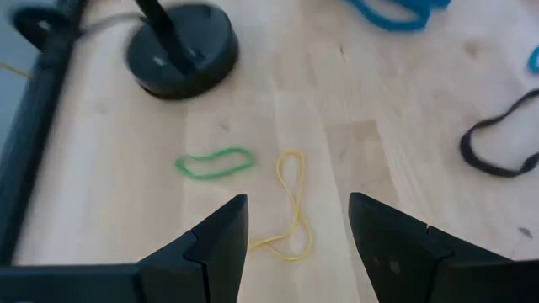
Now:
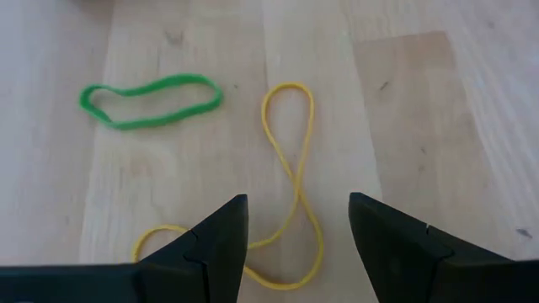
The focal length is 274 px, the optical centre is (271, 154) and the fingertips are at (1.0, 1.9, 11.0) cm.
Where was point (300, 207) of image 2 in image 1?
[300, 220]
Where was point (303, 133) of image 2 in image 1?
[299, 179]
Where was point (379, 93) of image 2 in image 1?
[339, 158]
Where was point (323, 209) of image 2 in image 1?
[312, 221]
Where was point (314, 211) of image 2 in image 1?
[308, 223]
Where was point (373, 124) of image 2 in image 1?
[336, 175]
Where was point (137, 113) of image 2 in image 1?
[207, 170]
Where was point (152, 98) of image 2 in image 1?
[215, 161]
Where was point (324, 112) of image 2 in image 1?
[310, 168]
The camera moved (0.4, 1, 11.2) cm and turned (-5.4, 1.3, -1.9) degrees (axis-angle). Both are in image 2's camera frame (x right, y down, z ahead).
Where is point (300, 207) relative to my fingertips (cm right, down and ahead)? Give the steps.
Match in image 1: (300, 220)
Lens distortion: small, but the parallax is too slight for a reliable depth
Depth by eye ≈ 11.9 cm
Right of the camera = (x − centre x) × depth / focal length = (300 − 271) × 11.9 / 274 = 1.3 cm
Down from the camera = (y − centre y) × depth / focal length = (207 − 154) × 11.9 / 274 = 2.3 cm
From the fingertips = (right, down, depth) − fingertips = (1.3, 2.3, 11.9) − (1.0, 1.9, 11.0) = (0.3, 0.4, 0.9) cm
Between the fingers? maybe
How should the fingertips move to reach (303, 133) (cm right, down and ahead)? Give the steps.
Match in image 1: (299, 179)
Lens distortion: small
Without the rotation = (299, 179) rotated by (5.4, -1.3, 1.9) degrees = (292, 154)
Shift in y = 154 − 133 = 21 px
Pixels from centre = 154 − 154 = 0 px
Depth = (focal length × move down − pixels from centre × move ahead) / shift = (274 × 1 − 0 × 11.2) / 21 = (274 − 0) / 21 = 274 / 21 = 13.0 cm
Right of the camera = (x − centre x) × depth / focal length = (303 − 271) × 13.0 / 274 = 1.5 cm
Down from the camera = (y − centre y) × depth / focal length = (133 − 154) × 13.0 / 274 = -1.0 cm
From the fingertips = (right, down, depth) − fingertips = (1.5, -1.0, 13.0) − (1.0, 1.9, 11.0) = (0.5, -2.9, 2.0) cm
Between the fingers? no
